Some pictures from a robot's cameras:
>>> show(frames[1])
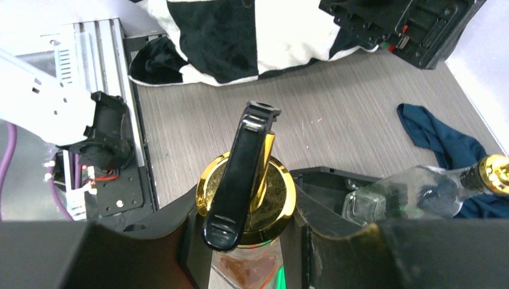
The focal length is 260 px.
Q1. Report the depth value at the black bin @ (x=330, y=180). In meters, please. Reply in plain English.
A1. Its depth is about 0.436 metres.

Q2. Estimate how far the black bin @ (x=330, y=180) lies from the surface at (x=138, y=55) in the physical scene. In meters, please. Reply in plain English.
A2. Estimated: 0.433 metres.

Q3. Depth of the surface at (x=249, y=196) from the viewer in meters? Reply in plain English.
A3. I'd say 0.088 metres.

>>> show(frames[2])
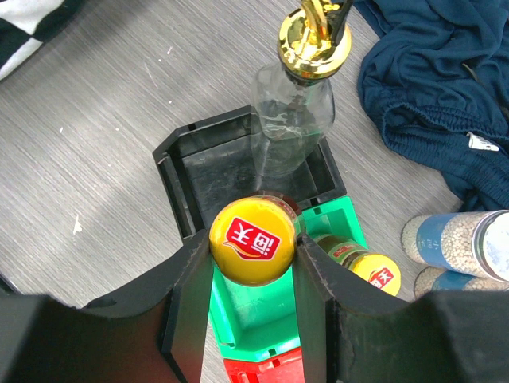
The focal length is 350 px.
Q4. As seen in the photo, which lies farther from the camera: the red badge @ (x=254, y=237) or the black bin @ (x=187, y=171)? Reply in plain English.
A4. That's the black bin.

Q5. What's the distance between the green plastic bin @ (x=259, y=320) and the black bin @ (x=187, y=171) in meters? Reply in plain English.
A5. That's roughly 0.195 metres.

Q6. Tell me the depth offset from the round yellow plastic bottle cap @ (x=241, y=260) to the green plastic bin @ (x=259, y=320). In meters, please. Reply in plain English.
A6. Depth difference is 0.273 metres.

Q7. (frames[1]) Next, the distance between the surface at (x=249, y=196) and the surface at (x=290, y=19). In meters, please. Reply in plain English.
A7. 0.378 metres or so.

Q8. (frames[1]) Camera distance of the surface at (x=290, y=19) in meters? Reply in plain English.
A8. 0.395 metres from the camera.

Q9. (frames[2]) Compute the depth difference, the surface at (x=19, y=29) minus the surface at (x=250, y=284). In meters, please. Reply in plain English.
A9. Approximately 0.246 metres.

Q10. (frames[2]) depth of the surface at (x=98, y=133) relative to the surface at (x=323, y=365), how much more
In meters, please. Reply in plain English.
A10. Roughly 0.353 metres.

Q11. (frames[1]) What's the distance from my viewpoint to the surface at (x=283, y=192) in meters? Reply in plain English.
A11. Somewhere near 0.104 metres.

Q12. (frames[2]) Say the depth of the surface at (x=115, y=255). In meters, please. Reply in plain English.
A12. Maybe 0.411 metres.

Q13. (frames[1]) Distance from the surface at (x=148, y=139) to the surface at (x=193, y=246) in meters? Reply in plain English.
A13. I'd say 0.424 metres.

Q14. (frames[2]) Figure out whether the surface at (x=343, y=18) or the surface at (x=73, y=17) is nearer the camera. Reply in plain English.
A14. Pretty sure it's the surface at (x=343, y=18).

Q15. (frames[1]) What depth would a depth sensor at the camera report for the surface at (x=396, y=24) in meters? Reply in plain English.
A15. Close to 0.188 metres.

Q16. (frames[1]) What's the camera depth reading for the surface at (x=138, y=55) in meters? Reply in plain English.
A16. 0.511 metres from the camera.

